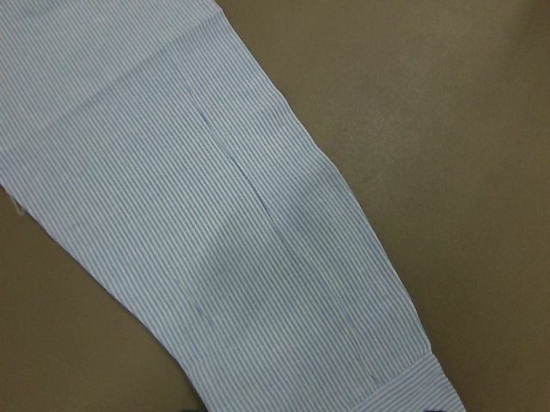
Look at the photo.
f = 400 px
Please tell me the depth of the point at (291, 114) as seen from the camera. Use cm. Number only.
26.1
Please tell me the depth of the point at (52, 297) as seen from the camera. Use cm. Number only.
22.8
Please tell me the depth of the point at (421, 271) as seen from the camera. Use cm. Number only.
24.2
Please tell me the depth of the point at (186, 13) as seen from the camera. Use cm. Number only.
27.3
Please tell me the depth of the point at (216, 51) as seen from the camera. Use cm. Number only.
26.9
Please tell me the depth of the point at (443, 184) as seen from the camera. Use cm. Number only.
25.5
